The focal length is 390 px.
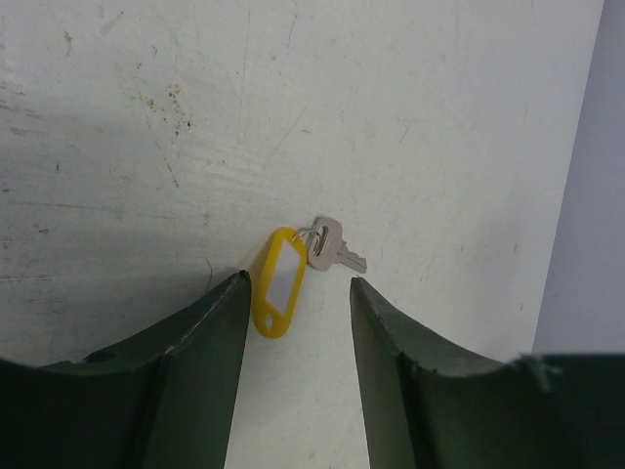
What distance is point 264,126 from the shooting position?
5.81 inches

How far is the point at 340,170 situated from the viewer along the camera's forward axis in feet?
0.60

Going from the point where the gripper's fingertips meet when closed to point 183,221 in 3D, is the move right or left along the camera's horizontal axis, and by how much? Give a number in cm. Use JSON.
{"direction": "left", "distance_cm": 3.8}

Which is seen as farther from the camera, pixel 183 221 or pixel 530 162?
pixel 530 162

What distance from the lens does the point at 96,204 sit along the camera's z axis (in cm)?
10.9

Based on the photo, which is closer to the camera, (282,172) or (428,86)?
(282,172)

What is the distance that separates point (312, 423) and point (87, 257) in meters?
0.15

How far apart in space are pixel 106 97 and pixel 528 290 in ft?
1.69

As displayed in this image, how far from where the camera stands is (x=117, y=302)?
0.12 metres

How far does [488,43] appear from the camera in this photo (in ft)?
0.92

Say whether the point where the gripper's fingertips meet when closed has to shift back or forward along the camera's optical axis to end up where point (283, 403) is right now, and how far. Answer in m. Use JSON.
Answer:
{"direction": "forward", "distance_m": 0.033}

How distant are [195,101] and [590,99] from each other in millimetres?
658

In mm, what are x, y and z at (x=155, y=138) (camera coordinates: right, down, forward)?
(-48, -31, 119)

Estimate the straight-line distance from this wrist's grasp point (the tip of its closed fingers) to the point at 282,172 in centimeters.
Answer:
4.6

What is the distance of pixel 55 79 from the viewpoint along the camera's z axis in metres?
0.10

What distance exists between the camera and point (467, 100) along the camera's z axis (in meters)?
0.27

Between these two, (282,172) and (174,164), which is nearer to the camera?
(174,164)

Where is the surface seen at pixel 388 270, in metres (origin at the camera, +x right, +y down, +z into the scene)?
(0.047, 0.019, 0.230)

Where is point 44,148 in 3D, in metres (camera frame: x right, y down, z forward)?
(-0.069, -0.024, 0.098)

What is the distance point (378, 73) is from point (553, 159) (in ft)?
1.24

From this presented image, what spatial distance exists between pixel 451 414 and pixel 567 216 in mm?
655

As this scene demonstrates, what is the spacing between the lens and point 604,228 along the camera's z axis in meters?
0.55

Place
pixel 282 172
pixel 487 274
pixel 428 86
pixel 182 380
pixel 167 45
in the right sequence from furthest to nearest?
pixel 487 274 > pixel 428 86 > pixel 282 172 > pixel 167 45 > pixel 182 380

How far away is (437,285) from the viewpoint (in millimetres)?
285

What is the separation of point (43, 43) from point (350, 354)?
18.8 cm

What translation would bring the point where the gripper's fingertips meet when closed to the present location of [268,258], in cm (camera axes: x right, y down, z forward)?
(-1.2, -0.9, 0.2)

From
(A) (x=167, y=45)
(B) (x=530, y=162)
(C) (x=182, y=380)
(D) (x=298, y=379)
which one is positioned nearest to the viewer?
(C) (x=182, y=380)
